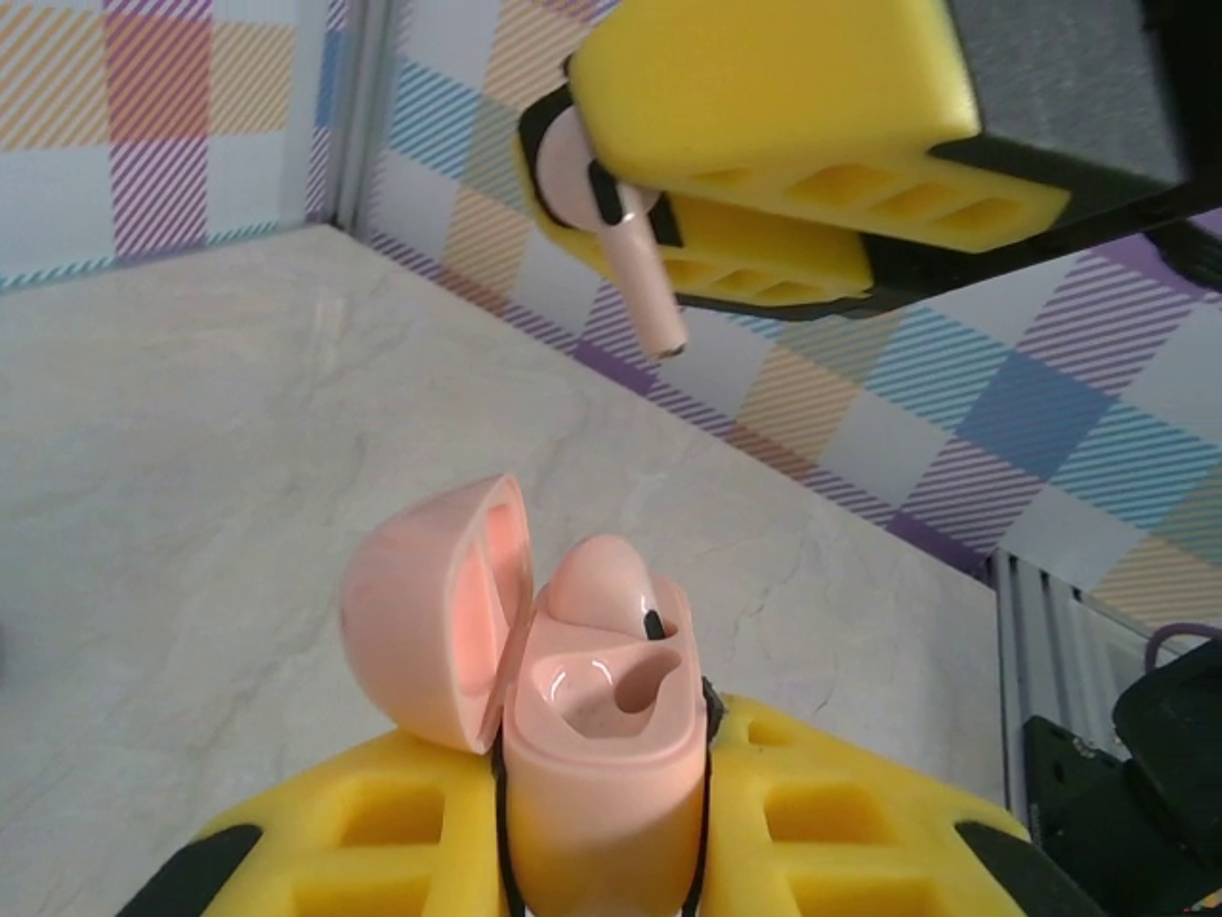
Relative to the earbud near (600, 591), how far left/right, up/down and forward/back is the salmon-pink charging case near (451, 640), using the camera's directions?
13 mm to the left / 0 mm down / 24 mm back.
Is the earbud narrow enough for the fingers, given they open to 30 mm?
Yes.
